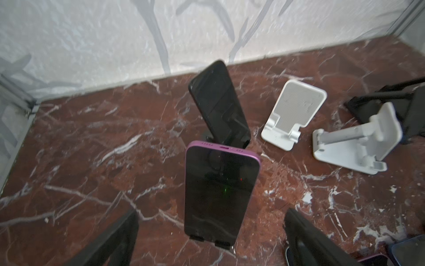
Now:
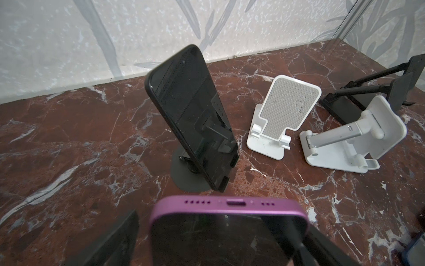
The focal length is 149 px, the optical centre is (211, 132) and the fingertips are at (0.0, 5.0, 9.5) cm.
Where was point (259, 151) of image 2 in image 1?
[270, 141]
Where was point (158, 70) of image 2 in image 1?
[196, 78]
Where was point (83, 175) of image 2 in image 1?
[144, 141]
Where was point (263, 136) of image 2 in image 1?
[275, 129]
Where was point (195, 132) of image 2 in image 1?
[222, 121]
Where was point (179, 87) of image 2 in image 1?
[207, 89]
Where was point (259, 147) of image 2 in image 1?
[271, 138]
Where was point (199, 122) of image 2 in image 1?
[227, 113]
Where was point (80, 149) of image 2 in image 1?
[142, 124]
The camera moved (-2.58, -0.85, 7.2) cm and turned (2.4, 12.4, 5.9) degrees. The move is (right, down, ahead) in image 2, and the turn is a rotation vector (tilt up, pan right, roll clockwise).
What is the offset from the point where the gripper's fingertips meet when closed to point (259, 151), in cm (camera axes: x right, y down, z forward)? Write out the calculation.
In image 1: (270, 141)
Lens distortion: small
With the camera's turn undone = (270, 141) rotated by (-2.4, -12.4, -5.9) degrees = (236, 142)
Shift in x = 236 - 259 = -23 px
Pixels from centre = 236 - 211 = 25 px
Depth = (focal length * move right - pixels from centre * move ahead) / shift = (149 * (-2.58) - 25 * 7.2) / (-23) = (-384.42 - 180) / (-23) = -564.42 / (-23) = 24.5 cm
Right of the camera ~ 7.8 cm
Down from the camera ~ 3.0 cm
From the fingertips = (right, down, depth) - fingertips = (7.8, 3.0, 24.5) - (0.0, 5.0, 9.5) = (7.8, -2.0, 15.0) cm
Would the fingertips close on that exact spot? no
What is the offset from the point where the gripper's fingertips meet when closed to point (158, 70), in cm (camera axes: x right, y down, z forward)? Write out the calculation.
In image 1: (196, 78)
Lens distortion: small, but non-square pixels can throw off triangulation
Depth by eye ~ 11.2 cm
Right of the camera ~ -4.0 cm
Down from the camera ~ -4.4 cm
From the fingertips = (right, down, depth) - fingertips = (-4.0, -4.4, 11.2) - (0.0, 5.0, 9.5) = (-4.0, -9.4, 1.7) cm
Would the fingertips close on that exact spot? no
